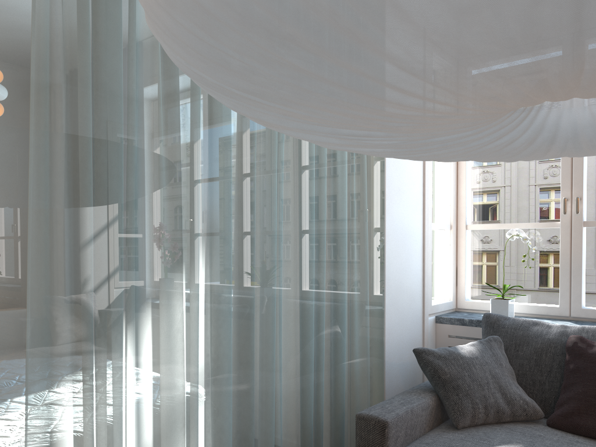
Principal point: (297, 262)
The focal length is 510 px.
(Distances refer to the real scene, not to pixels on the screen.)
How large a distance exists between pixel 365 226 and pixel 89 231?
1.45 meters

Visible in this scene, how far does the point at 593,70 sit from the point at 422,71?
20 cm

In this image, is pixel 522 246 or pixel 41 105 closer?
pixel 41 105

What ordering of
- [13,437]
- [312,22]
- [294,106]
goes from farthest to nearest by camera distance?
[13,437] > [294,106] > [312,22]

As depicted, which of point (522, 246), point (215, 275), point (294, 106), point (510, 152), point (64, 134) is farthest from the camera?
point (522, 246)

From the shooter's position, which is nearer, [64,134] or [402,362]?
[64,134]

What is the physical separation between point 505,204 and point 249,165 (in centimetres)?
6198

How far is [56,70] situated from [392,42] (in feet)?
3.62

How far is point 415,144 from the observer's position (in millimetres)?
1038

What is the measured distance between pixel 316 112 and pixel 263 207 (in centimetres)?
114

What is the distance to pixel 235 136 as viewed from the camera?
1.87 meters

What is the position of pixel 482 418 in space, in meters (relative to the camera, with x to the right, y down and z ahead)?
(0.82, 0.70, 2.29)

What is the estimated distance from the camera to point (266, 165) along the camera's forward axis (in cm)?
199

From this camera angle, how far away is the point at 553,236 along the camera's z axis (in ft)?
182

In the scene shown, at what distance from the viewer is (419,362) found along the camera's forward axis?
2483 mm

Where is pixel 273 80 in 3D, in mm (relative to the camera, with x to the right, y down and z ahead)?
(-37, -271, 767)

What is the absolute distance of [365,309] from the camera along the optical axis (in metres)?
2.58

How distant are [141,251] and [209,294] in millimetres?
310

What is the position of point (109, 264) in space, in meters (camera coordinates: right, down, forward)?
(-0.54, 0.01, 1.49)

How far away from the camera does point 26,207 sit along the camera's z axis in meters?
1.31

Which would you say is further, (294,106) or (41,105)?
(41,105)

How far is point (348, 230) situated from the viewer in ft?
8.01

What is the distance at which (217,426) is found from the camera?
5.97ft
